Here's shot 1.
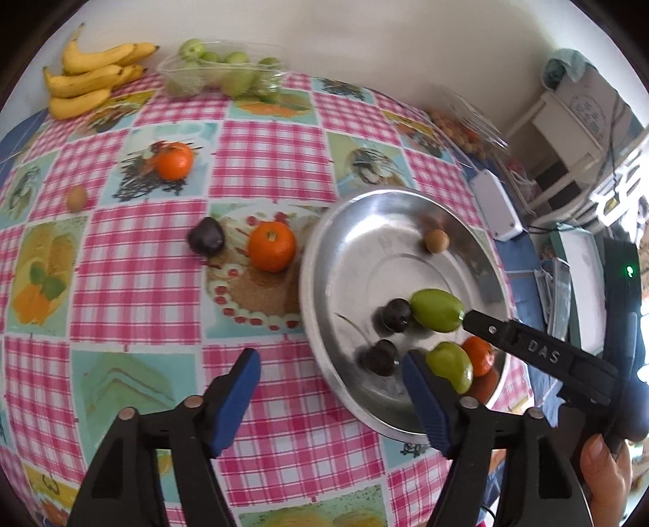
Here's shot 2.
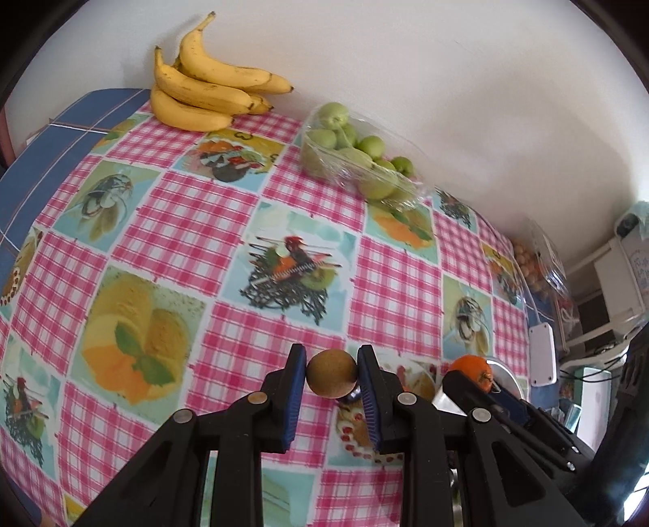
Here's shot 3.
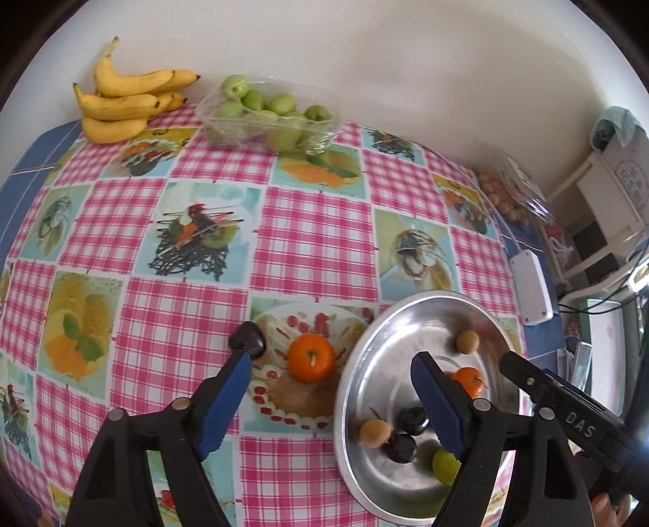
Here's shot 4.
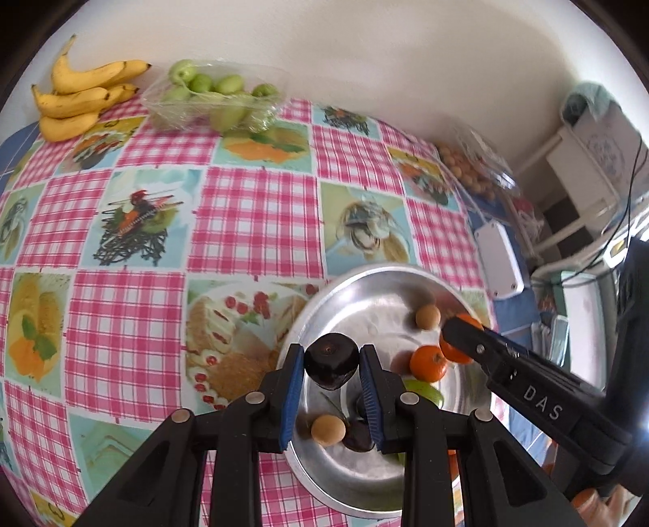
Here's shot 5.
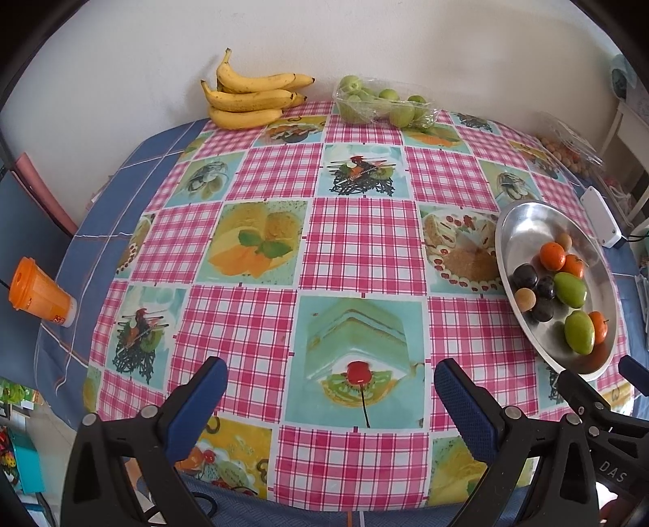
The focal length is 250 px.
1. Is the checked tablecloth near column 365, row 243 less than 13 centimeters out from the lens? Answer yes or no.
no
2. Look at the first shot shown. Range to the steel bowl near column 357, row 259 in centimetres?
21.7
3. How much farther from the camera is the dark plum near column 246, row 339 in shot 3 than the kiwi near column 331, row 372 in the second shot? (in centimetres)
6.3
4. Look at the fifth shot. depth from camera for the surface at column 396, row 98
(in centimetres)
36.5
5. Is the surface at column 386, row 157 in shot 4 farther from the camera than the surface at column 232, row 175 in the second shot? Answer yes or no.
yes
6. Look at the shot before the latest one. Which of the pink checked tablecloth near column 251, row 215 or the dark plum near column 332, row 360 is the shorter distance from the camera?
dark plum
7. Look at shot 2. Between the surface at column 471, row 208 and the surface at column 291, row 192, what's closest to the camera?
surface at column 291, row 192
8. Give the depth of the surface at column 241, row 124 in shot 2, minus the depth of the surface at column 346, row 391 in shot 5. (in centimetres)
11.2
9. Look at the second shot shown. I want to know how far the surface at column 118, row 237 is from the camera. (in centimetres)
18.0
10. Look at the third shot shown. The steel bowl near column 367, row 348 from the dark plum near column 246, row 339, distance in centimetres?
9.2
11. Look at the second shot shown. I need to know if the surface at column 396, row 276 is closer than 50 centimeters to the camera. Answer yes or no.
yes
